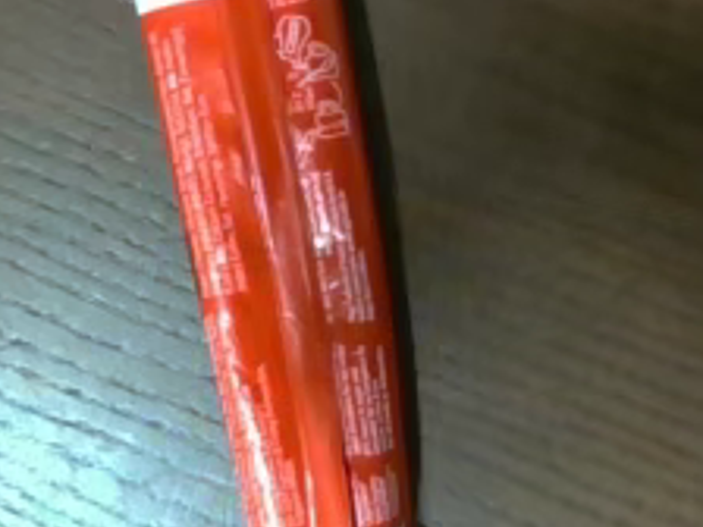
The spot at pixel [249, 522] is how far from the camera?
15.6 cm
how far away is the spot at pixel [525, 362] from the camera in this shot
16.2 cm
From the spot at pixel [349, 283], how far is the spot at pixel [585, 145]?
4.2 cm
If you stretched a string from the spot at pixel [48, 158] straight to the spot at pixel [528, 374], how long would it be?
8.4 cm
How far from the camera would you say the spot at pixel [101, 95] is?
16.0 cm
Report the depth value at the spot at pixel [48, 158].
16.2 cm
